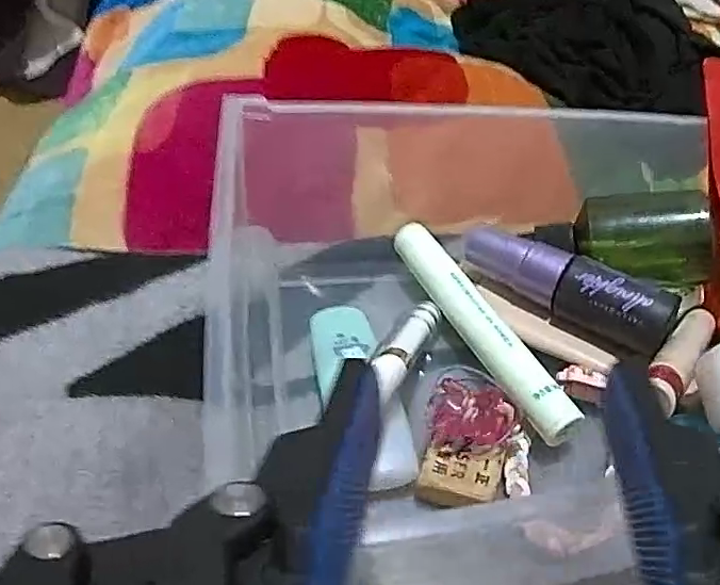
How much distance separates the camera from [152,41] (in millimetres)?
566

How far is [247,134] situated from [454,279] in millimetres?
93

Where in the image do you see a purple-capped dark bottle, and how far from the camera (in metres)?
(582, 286), 0.227 metres

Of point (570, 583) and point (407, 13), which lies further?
point (407, 13)

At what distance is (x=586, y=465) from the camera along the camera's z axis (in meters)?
0.21

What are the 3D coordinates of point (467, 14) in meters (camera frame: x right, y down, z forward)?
(0.111, -0.304, 0.666)

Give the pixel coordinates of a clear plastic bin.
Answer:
[241, 206]

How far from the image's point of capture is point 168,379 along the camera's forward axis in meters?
0.22

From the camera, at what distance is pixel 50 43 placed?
0.76 metres

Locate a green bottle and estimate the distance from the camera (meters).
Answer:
[645, 232], 0.241 meters

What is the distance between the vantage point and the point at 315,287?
26.7 centimetres

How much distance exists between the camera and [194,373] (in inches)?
8.75

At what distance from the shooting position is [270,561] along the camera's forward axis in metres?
0.08

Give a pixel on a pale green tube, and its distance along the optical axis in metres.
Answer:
(486, 334), 0.227 metres

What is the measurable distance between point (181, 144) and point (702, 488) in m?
0.39

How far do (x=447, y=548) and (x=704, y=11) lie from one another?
81.2 cm

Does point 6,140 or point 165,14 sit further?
point 6,140

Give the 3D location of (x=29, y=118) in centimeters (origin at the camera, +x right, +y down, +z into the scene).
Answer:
(-42.7, -19.8, 73.1)

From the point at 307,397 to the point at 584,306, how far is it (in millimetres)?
105

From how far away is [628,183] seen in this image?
265 millimetres

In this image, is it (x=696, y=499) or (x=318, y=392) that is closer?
(x=696, y=499)
